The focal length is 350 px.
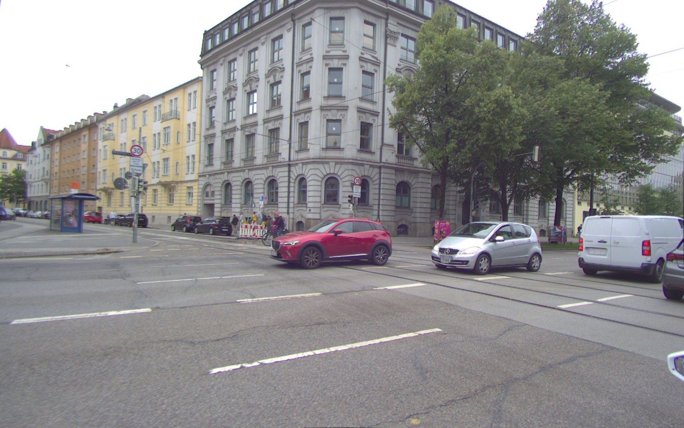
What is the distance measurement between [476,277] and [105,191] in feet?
222

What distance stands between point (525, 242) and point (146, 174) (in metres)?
52.5

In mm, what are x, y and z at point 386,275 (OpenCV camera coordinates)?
(1052, 1417, 8783)

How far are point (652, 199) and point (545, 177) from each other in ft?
73.9

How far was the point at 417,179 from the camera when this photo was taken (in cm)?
3245

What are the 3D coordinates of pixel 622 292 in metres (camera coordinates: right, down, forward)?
(5.84, 1.52, 7.36)

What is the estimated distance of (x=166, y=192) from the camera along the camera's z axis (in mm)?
46748

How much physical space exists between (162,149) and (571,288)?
48995 mm

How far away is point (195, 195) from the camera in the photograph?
1660 inches

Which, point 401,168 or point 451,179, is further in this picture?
point 451,179

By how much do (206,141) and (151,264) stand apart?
3450 cm

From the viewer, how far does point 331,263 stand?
35.3 ft

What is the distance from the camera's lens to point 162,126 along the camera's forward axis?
1825 inches

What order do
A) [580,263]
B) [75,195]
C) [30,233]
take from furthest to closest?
[75,195]
[30,233]
[580,263]

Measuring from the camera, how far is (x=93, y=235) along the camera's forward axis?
19014 mm

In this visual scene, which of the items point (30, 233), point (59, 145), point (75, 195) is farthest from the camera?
point (59, 145)

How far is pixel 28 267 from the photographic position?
28.9 feet

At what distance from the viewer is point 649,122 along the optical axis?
2453cm

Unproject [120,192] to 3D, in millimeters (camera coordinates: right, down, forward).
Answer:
(-36076, -3809, 56516)

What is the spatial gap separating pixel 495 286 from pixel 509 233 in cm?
357

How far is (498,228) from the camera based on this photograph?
10827 millimetres

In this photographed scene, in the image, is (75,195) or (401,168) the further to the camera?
(401,168)

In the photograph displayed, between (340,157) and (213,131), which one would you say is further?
(213,131)
